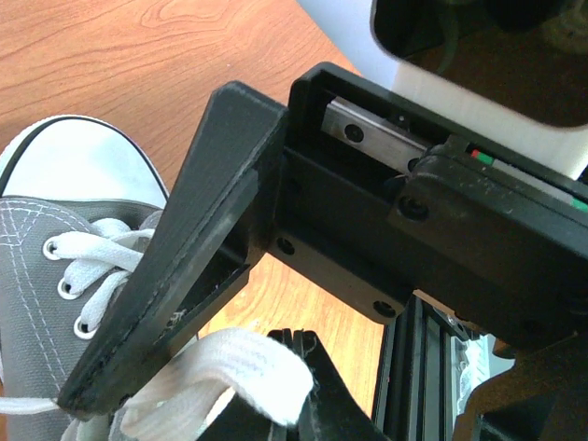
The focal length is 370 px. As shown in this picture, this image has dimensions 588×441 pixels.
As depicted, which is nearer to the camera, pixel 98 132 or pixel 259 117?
pixel 259 117

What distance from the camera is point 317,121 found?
0.346 feet

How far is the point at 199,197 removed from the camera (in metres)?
0.079

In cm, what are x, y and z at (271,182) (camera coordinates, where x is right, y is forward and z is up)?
(-0.6, 10.4, 1.1)

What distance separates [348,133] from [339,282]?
0.168 feet

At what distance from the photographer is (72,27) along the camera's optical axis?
24.6cm

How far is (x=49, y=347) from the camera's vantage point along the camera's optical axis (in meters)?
0.121

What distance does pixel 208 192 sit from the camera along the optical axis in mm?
79

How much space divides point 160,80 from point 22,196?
168mm

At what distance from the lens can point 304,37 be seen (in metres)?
0.504

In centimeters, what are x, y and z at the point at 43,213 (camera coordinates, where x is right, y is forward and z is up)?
(-9.8, 14.0, 0.3)

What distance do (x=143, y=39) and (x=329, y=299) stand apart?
0.255m

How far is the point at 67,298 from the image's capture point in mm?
132

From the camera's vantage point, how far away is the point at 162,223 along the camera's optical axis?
7.7 cm

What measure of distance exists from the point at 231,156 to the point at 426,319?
345 millimetres

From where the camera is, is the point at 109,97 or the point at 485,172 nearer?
the point at 485,172

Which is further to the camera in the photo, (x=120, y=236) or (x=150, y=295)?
(x=120, y=236)

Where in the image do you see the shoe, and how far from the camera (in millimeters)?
[33, 249], 134 millimeters
